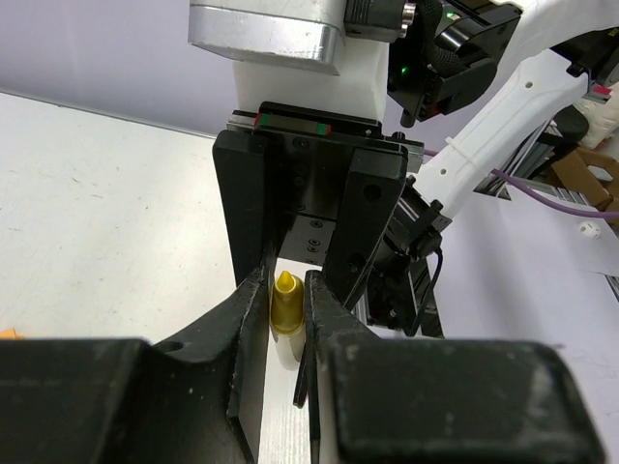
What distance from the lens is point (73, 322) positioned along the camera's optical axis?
0.405m

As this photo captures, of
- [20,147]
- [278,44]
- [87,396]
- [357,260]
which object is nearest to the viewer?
[87,396]

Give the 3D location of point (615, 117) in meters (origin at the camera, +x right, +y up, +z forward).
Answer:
(1.622, 0.612, 1.945)

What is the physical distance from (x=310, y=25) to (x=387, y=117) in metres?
0.665

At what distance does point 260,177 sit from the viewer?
148mm

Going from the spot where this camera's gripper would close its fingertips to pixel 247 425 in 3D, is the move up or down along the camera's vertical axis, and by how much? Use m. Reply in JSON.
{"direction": "down", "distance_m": 0.025}

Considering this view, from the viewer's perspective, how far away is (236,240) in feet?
0.544

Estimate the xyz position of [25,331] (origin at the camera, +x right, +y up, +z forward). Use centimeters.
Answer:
(-28.5, -9.8, 38.7)

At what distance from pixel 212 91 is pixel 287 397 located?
1.715 feet

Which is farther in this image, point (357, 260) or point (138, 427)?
point (357, 260)

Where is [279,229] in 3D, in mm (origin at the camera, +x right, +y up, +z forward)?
(-12, 3, 196)

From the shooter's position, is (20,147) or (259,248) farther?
(20,147)

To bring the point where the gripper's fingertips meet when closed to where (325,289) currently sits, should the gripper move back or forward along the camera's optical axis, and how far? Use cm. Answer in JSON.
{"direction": "back", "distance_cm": 3.1}

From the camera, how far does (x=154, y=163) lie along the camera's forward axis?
597 millimetres

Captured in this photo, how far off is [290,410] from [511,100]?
400mm

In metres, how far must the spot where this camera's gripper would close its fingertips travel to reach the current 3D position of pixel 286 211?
0.046

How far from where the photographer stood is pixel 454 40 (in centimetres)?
21.3

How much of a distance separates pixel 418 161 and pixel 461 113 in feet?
2.045

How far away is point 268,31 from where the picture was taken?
99 millimetres

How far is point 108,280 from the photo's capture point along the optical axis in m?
0.447

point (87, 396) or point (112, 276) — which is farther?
point (112, 276)

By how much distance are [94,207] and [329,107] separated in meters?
0.466

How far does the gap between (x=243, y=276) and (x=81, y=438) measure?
143 mm

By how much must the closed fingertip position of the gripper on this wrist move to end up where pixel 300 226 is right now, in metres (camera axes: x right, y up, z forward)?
(0.004, 0.021, 0.045)

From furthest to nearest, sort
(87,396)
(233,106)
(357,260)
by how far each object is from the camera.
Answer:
(233,106)
(357,260)
(87,396)

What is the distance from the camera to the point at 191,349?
2.86 inches

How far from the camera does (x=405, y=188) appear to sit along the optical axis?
1.480 feet
